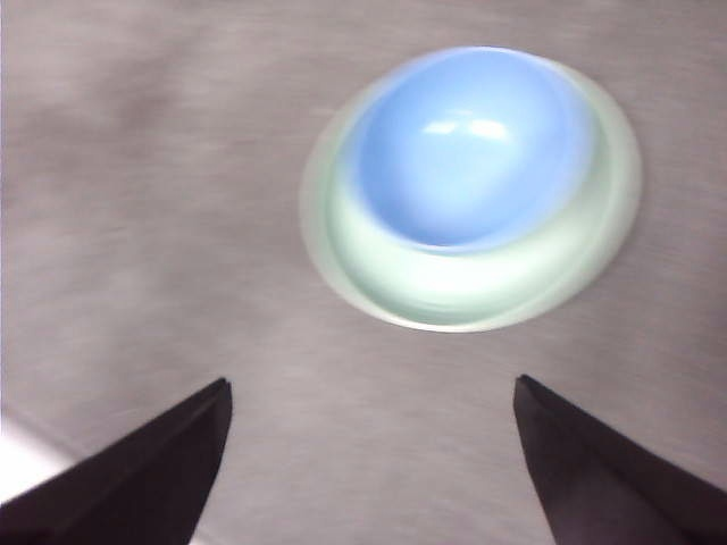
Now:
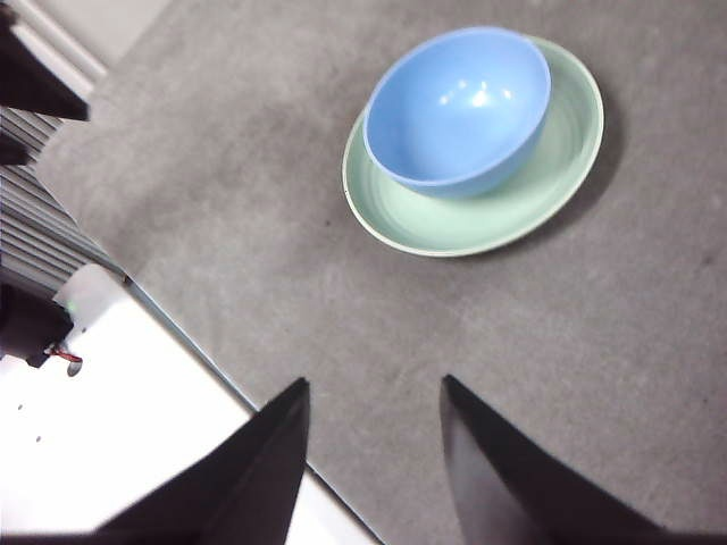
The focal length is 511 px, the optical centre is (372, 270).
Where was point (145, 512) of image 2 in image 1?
on the gripper
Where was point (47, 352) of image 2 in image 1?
out of view
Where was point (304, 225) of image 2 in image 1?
[85, 237]
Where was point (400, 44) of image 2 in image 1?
[159, 32]
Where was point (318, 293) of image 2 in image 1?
[111, 307]
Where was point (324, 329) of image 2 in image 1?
[123, 344]
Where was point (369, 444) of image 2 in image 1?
hidden
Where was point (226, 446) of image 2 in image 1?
on the gripper
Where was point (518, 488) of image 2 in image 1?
on the gripper
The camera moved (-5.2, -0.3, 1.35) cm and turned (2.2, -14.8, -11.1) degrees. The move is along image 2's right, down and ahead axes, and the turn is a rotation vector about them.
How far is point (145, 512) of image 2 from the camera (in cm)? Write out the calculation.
Match in image 1: it moves with the camera, so can't triangulate
Depth by eye ≈ 7.1 cm
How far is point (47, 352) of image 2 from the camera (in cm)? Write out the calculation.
Match in image 1: out of view, so can't triangulate
Depth by eye ≈ 48.9 cm
